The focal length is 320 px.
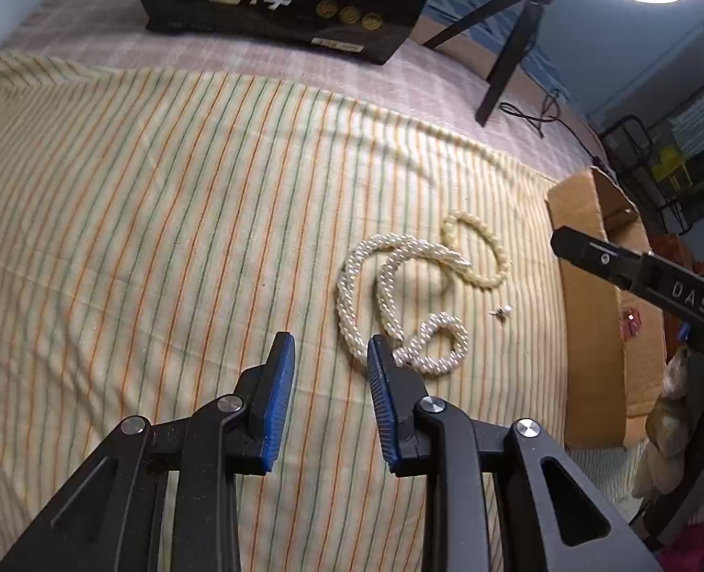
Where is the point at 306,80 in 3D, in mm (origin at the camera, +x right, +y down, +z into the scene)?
(-33, -156, 209)

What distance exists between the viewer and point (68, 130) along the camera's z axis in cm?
12.4

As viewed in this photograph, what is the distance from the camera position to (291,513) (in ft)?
0.435

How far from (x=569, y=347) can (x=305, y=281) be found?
239 millimetres

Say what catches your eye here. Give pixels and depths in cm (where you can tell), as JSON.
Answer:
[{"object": "twisted white pearl necklace", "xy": [380, 292]}, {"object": "pale green bead bracelet", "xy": [482, 250]}, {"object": "small pearl earring", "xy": [503, 312], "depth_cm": 21.3}]

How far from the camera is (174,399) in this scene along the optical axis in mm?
126

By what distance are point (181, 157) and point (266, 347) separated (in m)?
0.117

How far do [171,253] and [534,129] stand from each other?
43.3cm

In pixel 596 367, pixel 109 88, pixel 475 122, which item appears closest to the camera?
pixel 109 88

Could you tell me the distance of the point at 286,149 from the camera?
18.2 centimetres

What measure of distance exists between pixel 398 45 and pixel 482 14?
129mm

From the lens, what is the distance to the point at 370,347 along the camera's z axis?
4.65 inches

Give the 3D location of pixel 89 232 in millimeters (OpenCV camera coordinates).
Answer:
(-134, -25, 124)

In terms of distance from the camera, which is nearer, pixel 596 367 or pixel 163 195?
pixel 163 195

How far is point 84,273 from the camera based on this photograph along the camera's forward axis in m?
0.119

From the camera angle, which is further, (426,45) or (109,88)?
(426,45)

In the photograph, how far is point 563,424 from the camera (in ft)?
0.722

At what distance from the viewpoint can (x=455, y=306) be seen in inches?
7.91
